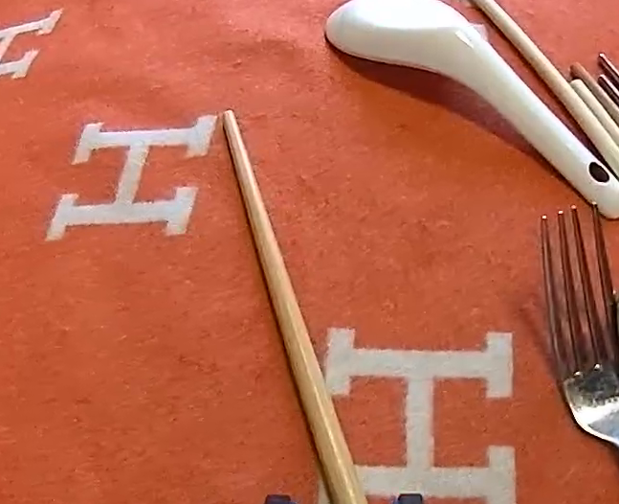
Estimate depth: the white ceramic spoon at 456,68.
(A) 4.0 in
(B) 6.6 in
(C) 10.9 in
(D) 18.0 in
B
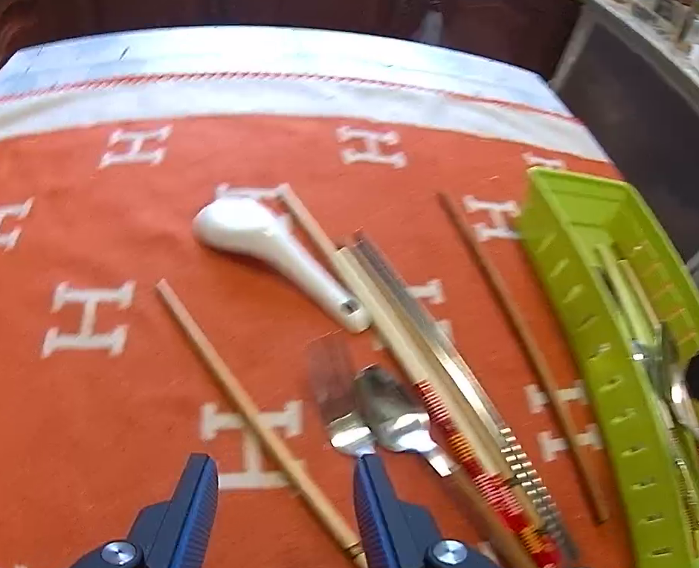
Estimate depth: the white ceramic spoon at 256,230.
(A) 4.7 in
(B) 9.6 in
B
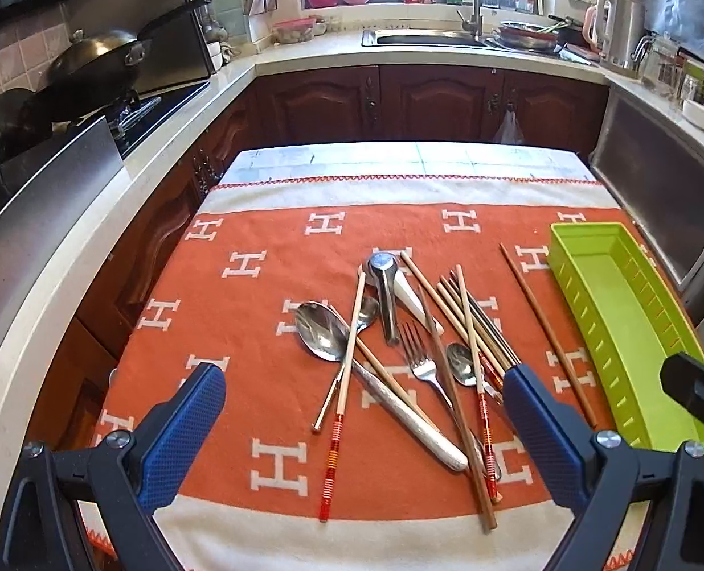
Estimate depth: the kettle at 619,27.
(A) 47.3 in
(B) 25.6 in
B
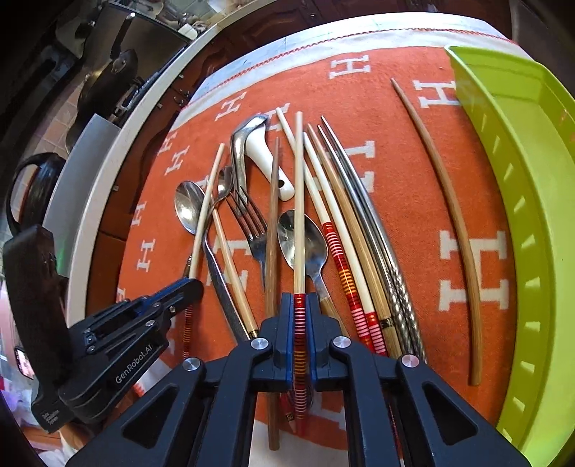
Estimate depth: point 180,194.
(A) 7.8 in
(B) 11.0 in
A
